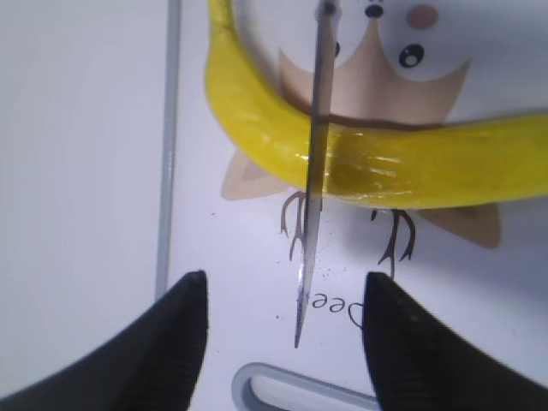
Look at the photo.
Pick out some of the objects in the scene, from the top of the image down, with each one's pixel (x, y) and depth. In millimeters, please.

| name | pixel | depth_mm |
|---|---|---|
| yellow banana | [506, 159] | 162 |
| white cutting board | [497, 299] | 202 |

